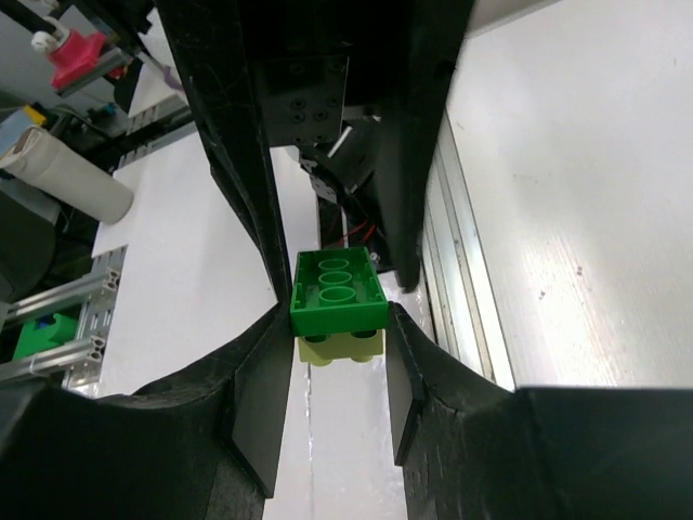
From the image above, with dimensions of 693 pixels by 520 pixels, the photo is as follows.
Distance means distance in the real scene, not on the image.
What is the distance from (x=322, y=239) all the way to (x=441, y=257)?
16.3cm

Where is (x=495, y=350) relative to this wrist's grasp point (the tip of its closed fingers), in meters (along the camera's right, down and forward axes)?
(0.141, 0.071, 0.261)

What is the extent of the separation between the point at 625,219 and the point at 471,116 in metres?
0.228

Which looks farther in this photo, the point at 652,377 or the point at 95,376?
the point at 95,376

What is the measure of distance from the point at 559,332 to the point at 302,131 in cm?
31.9

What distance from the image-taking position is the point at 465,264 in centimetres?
46.7

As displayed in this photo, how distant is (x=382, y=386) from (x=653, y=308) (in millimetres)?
257

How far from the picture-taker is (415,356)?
0.094 m

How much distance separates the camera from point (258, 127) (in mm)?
133

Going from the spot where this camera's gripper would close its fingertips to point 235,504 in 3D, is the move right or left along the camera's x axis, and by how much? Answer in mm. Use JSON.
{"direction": "left", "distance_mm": 17}

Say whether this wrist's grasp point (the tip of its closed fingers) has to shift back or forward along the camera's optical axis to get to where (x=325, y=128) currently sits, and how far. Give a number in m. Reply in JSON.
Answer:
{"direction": "forward", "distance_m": 0.040}

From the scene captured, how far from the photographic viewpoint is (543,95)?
0.512 meters

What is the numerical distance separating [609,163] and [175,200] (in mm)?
646

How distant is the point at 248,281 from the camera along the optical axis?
582 millimetres

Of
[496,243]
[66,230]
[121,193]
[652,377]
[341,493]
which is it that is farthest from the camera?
[66,230]

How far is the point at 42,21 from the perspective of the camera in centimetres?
113.2

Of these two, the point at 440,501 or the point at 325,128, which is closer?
the point at 440,501

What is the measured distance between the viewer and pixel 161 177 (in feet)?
2.575

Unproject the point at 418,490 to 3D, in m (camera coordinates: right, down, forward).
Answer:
(0.011, 0.040, 0.073)

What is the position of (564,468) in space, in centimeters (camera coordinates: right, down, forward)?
(1.5, 1.5, 3.0)

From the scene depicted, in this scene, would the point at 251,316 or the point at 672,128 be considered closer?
the point at 672,128

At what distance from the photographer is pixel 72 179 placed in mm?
695

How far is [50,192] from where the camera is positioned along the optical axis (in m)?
0.698

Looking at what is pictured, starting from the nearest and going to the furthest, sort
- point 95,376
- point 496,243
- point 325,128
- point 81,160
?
point 325,128 < point 496,243 < point 95,376 < point 81,160

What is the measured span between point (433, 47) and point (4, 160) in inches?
29.97

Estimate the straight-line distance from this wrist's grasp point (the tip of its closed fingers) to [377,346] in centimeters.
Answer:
1.8

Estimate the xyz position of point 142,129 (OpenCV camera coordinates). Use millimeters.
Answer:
(-456, -272, 899)
